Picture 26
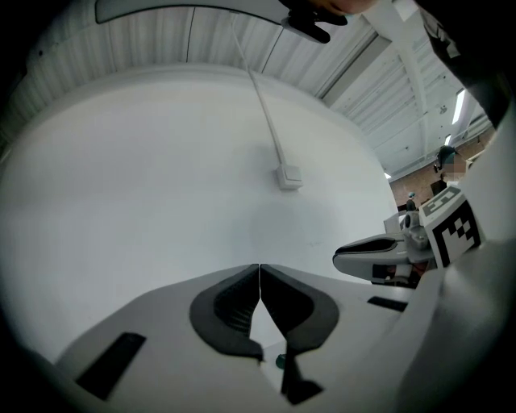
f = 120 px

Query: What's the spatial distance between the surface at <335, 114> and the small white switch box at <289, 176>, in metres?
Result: It comes to 1.337 meters.
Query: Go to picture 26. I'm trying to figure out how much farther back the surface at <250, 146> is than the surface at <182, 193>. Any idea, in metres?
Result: Roughly 0.136 meters farther from the camera.
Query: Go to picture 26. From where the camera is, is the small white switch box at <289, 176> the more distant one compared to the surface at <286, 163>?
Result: no
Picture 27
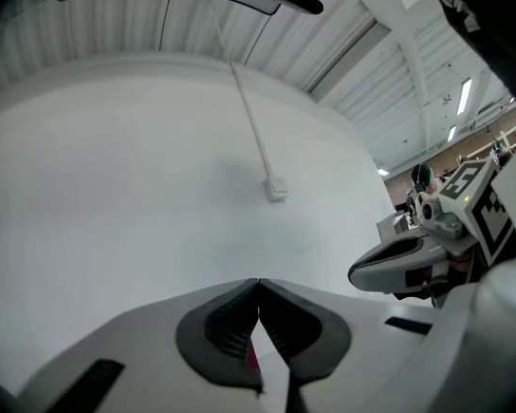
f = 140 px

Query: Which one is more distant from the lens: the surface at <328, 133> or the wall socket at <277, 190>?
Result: I think the surface at <328, 133>.
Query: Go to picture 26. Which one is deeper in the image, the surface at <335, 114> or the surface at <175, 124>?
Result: That would be the surface at <335, 114>.
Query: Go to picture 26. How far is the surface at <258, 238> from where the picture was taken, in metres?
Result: 0.361 meters.
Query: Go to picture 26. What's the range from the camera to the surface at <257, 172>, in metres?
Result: 0.426 meters.
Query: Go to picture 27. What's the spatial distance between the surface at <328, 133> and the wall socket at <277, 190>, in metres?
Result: roughly 0.969 meters
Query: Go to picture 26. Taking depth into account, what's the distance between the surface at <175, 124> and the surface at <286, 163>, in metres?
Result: My estimate is 0.474 meters.
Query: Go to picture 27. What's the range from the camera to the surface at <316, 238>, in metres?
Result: It's about 0.607 meters away.
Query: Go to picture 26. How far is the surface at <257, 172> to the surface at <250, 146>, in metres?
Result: 0.119 meters or so.
